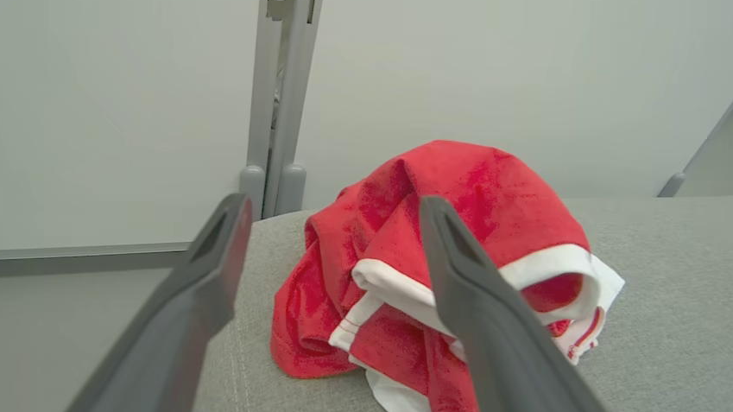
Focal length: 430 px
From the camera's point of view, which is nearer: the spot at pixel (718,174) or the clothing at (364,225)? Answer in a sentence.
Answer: Of the spot at pixel (718,174) and the clothing at (364,225), the camera is closer to the clothing at (364,225).
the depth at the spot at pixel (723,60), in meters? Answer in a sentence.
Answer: The camera sees the spot at pixel (723,60) at a depth of 0.881 meters.
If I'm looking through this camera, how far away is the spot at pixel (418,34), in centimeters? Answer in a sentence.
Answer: From the viewpoint of this photo, the spot at pixel (418,34) is 62.6 centimeters away.
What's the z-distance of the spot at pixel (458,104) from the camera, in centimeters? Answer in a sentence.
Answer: The distance from the camera to the spot at pixel (458,104) is 72.9 centimeters.
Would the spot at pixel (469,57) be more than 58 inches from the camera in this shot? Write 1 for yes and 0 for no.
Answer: 0
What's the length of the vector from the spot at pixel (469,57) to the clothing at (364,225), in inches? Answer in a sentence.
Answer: distance from the spot at pixel (469,57) to the clothing at (364,225) is roughly 20.2 inches
